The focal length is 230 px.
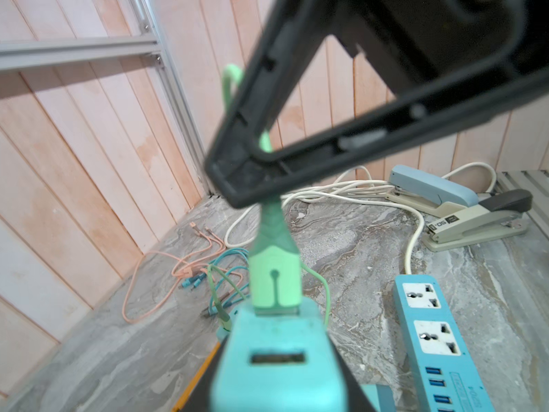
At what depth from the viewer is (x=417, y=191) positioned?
16.64 inches

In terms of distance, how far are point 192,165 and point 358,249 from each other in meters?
0.507

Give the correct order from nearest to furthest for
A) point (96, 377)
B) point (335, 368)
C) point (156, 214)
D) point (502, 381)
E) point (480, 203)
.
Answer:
point (335, 368) → point (502, 381) → point (96, 377) → point (480, 203) → point (156, 214)

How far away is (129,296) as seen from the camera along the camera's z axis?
41.9 cm

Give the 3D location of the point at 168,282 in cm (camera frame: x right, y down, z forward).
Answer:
(-19.7, 13.3, 42.7)

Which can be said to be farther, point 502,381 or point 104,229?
point 104,229

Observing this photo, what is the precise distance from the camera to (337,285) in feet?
1.140

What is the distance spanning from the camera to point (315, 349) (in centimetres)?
6.1

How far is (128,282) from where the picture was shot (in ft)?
1.475

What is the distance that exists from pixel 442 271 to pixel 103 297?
59.0 centimetres

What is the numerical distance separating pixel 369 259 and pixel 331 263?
60mm

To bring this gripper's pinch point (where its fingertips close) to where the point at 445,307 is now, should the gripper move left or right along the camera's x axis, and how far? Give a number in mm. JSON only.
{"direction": "right", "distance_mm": 194}

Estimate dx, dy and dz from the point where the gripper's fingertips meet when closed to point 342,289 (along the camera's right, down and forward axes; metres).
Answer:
(0.100, 0.064, 0.246)

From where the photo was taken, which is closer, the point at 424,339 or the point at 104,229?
the point at 424,339

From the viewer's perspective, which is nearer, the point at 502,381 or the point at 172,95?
the point at 502,381

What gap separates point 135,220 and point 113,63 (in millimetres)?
308

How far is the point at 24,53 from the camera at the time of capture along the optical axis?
33.5cm

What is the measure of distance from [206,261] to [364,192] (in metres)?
0.365

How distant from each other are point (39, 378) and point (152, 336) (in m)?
0.160

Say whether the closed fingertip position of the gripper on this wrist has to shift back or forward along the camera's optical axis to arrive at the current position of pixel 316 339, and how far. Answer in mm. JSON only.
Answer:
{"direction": "back", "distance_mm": 30}

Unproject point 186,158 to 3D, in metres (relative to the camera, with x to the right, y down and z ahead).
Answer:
(-0.250, -0.125, 0.659)

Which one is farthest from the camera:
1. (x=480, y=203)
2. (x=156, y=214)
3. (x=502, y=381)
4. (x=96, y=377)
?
(x=156, y=214)

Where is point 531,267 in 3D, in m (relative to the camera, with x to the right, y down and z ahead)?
(0.347, 0.078, 0.307)

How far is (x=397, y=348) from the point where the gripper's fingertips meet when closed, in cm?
24.3

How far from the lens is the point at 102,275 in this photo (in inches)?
18.02

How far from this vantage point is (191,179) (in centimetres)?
67.2

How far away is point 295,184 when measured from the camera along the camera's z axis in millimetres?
62
